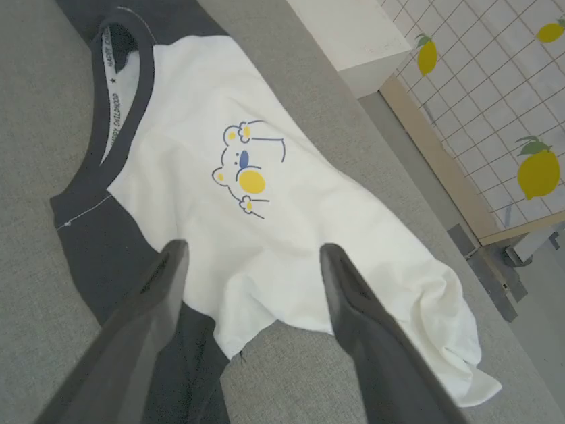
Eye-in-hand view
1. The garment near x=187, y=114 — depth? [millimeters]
283 millimeters
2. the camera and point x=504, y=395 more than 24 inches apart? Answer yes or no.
No
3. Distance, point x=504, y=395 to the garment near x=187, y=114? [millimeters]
398 millimeters
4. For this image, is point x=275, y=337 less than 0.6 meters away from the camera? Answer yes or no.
Yes
